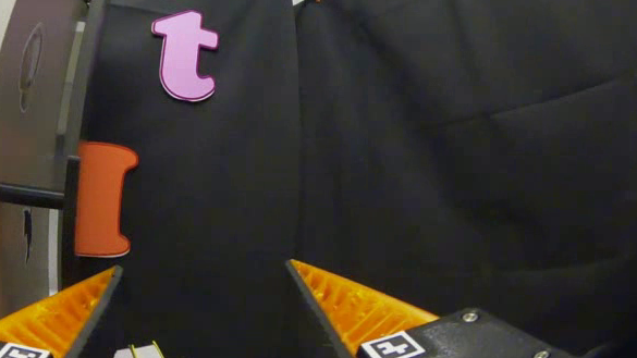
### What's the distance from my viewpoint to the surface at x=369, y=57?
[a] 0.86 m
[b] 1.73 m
[a] 0.86 m

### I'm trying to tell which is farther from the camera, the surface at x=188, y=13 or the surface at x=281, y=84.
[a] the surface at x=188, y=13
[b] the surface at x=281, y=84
[b] the surface at x=281, y=84

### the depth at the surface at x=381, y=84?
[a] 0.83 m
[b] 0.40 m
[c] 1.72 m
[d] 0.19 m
[a] 0.83 m

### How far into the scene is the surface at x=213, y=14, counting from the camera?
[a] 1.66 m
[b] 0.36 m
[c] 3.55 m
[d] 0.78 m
[d] 0.78 m

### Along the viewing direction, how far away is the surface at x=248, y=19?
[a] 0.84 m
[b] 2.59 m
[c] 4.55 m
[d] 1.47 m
[a] 0.84 m

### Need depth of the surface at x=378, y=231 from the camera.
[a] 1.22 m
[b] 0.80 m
[b] 0.80 m

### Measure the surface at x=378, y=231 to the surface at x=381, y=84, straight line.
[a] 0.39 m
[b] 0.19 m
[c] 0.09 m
[a] 0.39 m

